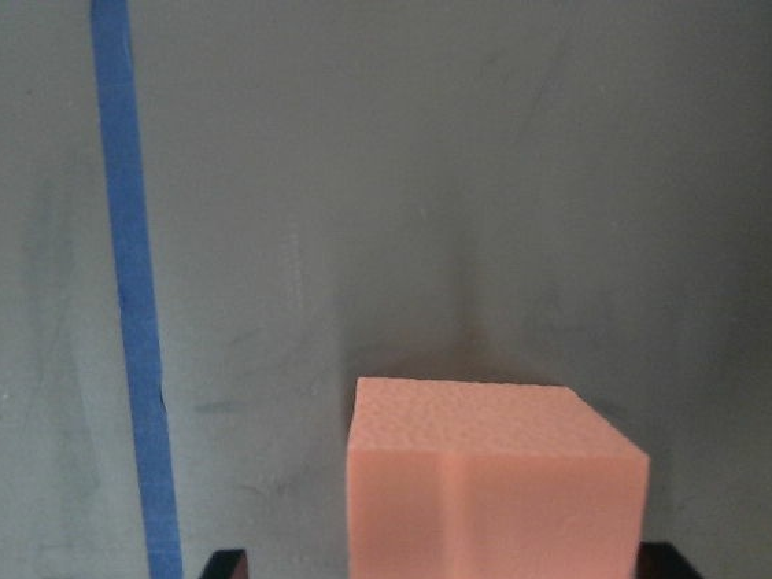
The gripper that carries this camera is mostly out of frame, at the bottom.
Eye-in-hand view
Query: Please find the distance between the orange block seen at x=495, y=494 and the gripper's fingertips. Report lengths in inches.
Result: My estimate: 1.8 in.
